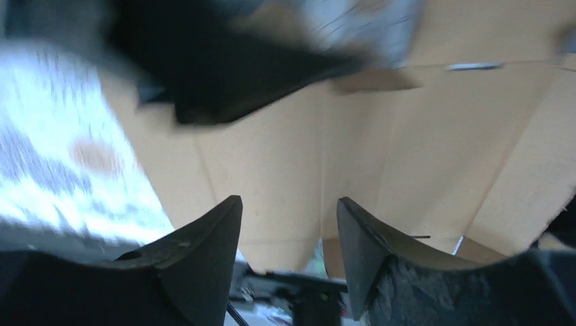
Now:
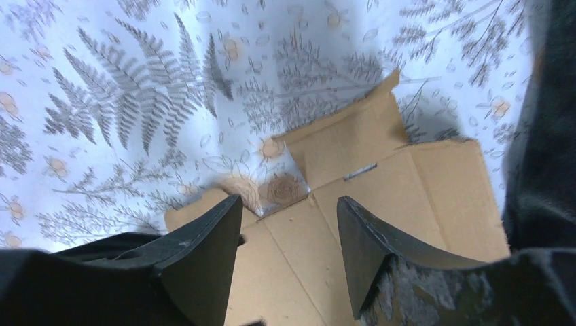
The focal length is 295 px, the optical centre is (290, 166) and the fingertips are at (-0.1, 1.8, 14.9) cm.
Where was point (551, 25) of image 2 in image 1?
out of view
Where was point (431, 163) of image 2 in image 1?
[562, 90]
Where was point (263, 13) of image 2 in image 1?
out of view
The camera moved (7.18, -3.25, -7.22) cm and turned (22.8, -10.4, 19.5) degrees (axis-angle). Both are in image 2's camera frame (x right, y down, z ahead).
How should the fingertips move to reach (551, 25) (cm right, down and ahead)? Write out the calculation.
Match in image 1: out of view, so can't triangulate
Estimated depth ≈ 21.0 cm
Right of the camera ≈ 18.8 cm
Down from the camera ≈ -10.2 cm
From the fingertips = (right, down, depth) - fingertips = (18.8, -10.2, 21.0) - (-0.1, 1.8, 14.9) = (18.9, -12.0, 6.1) cm
Would closing now pinch that exact spot? no
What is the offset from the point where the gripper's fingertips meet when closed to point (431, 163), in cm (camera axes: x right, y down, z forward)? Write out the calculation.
Match in image 1: (562, 90)
Lens distortion: small
Corrected for the turn = (562, 90) rotated by (-22.8, 10.4, -19.5) degrees = (619, 100)
Disparity in x = 619 - 431 = 188 px
Pixels from centre = 619 - 290 = 329 px
Depth = (focal length * move right - pixels from centre * move ahead) / disparity = (295 * 7.18 - 329 * (-7.22)) / 188 = (2118.1 - (-2375.38)) / 188 = 4493.48 / 188 = 23.9 cm
Right of the camera = (x - centre x) * depth / focal length = (431 - 290) * 23.9 / 295 = 11.4 cm
Down from the camera = (y - centre y) * depth / focal length = (163 - 166) * 23.9 / 295 = -0.2 cm
From the fingertips = (right, down, depth) - fingertips = (11.4, -0.2, 23.9) - (-0.1, 1.8, 14.9) = (11.5, -2.0, 9.0) cm
Would closing now pinch that exact spot? no
